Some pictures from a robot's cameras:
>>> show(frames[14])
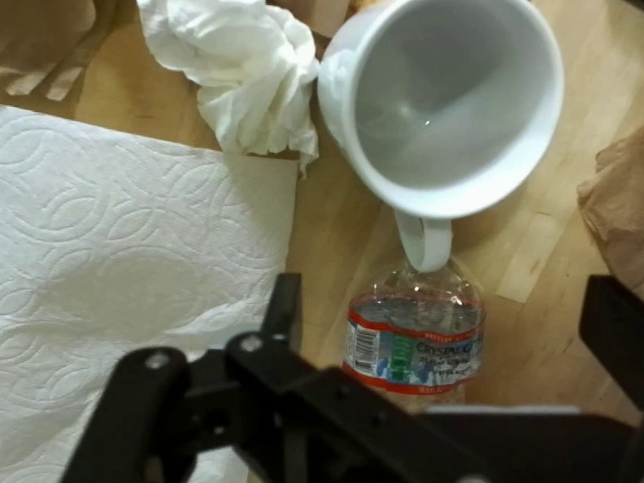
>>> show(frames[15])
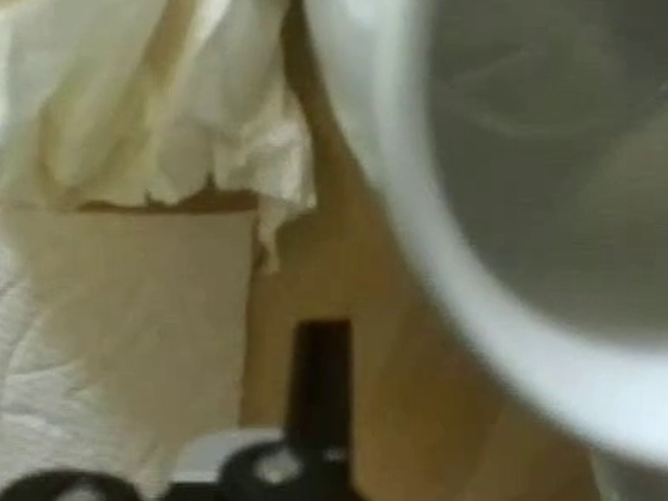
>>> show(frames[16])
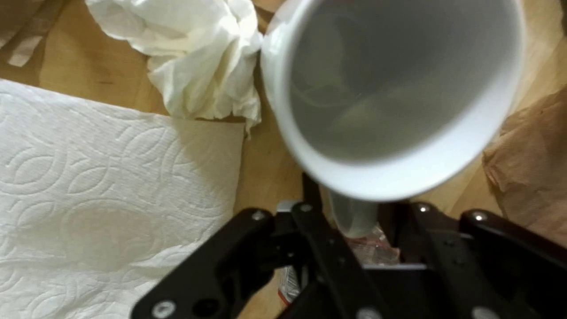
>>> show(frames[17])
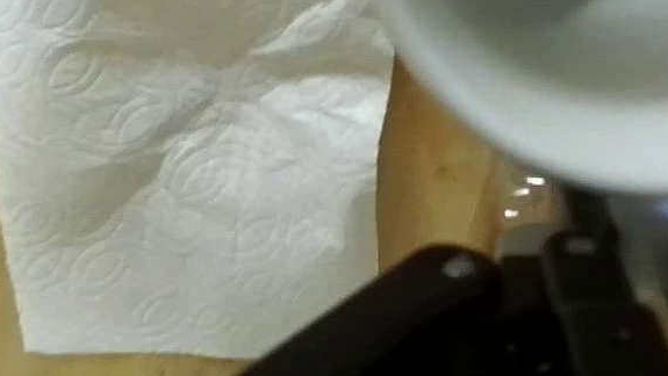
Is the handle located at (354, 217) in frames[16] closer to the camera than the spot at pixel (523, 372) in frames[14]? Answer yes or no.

Yes

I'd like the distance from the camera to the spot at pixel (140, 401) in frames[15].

7.8 inches

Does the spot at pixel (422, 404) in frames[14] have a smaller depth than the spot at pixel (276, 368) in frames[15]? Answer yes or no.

No

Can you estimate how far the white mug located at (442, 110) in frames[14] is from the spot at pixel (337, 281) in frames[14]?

4.5 inches

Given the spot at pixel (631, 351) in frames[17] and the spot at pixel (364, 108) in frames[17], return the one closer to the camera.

The spot at pixel (631, 351) in frames[17]

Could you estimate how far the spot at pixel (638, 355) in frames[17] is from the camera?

3.6 inches

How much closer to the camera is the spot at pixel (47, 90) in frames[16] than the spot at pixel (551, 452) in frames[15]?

2.4 inches

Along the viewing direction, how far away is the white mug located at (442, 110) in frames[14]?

10.3 inches

